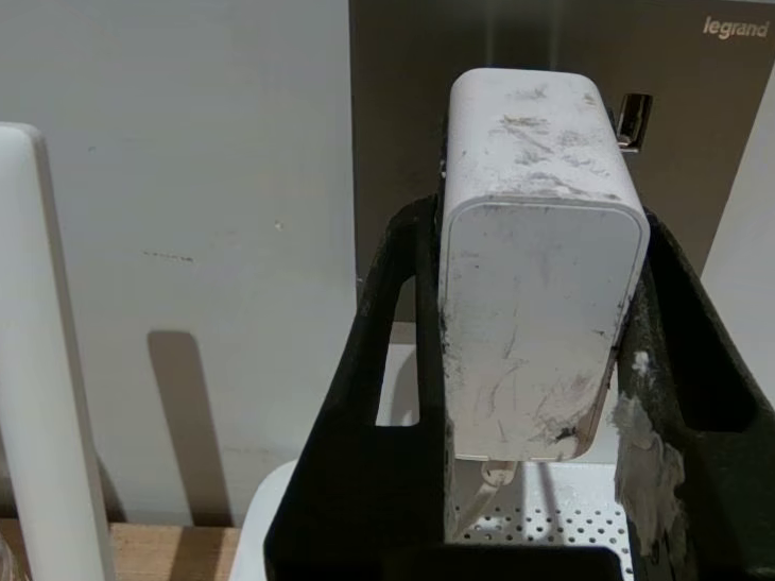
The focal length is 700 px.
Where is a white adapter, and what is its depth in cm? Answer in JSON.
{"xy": [541, 282], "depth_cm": 10.2}
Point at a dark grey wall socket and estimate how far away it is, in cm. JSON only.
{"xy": [568, 38], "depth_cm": 14.7}
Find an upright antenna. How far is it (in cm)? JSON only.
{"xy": [11, 335], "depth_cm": 11.8}
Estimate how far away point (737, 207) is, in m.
0.185
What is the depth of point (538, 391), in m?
0.115
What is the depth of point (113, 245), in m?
0.185
